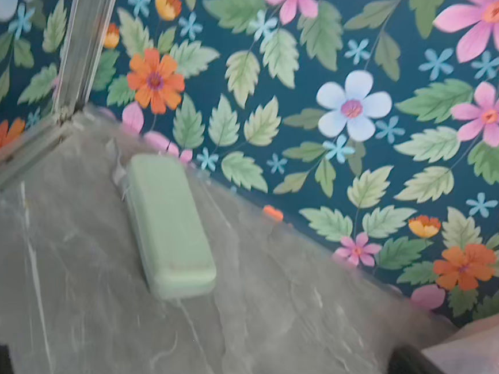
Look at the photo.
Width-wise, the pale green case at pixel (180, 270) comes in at 0.072 m.
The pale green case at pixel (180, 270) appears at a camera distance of 0.377 m.
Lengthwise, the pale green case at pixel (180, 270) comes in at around 0.162 m.
